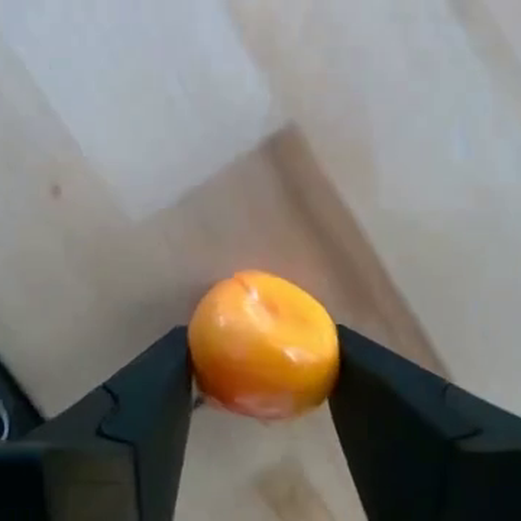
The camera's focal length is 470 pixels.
> i need the depth for the small orange
Reply in plain English.
8.4 cm, roughly.
> Which direction and how far sideways to align the fingertips with the small orange? Reply in plain English.
That's 0.3 cm left.
